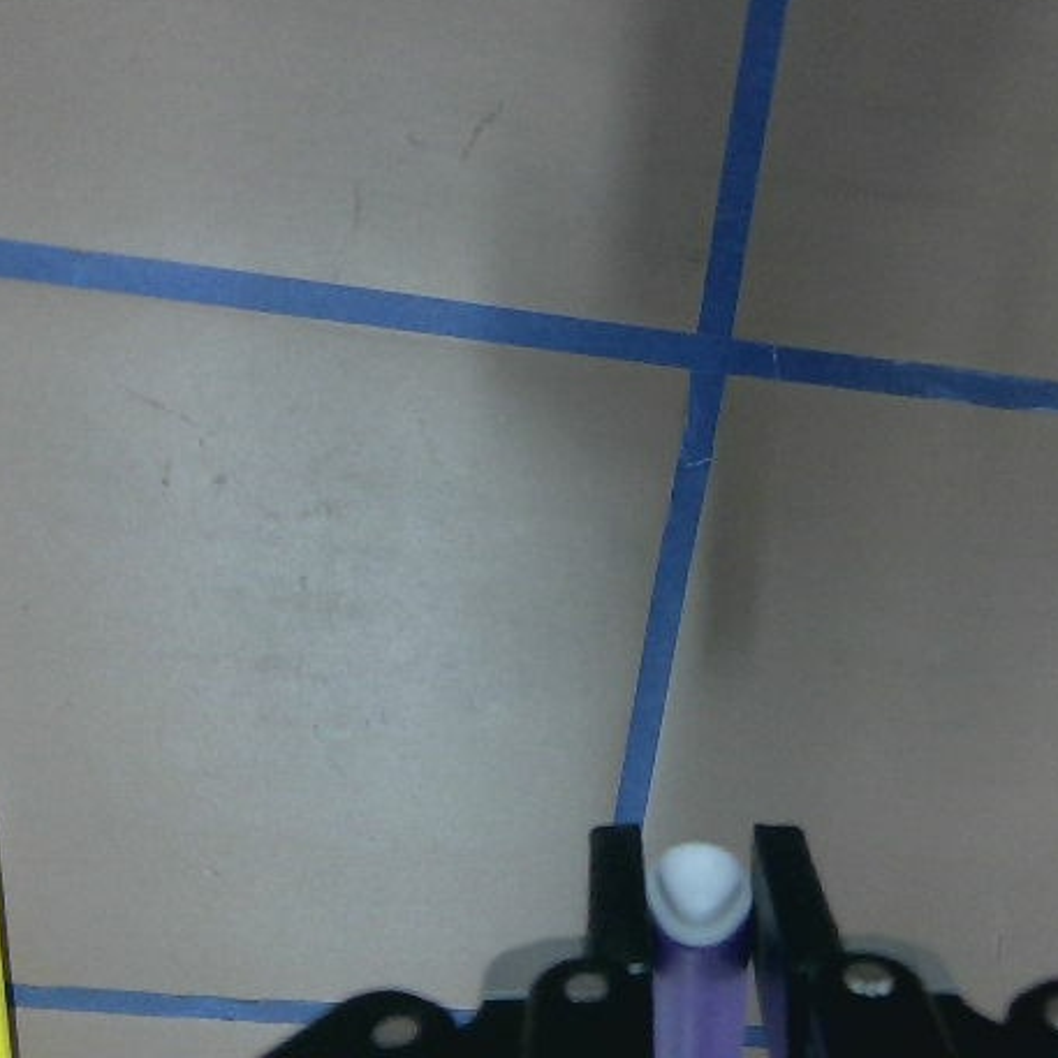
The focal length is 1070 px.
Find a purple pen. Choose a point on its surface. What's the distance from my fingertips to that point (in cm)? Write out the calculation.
Where the fingertips would meet: pixel (696, 891), depth: about 16.0 cm
Purple pen: pixel (695, 883), depth: about 13.8 cm
Forward = object depth - fingertip depth = 13.8 - 16.0 = -2.2 cm
Right of the fingertips: about -0.2 cm
Down from the fingertips: about -0.9 cm
Distance = sqrt(forward^2 + right^2 + down^2) = sqrt((-2.2)^2 + (-0.2)^2 + (-0.9)^2) = 2.4 cm
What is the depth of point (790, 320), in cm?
30.1
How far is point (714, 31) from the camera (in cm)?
27.4
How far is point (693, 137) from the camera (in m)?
0.282
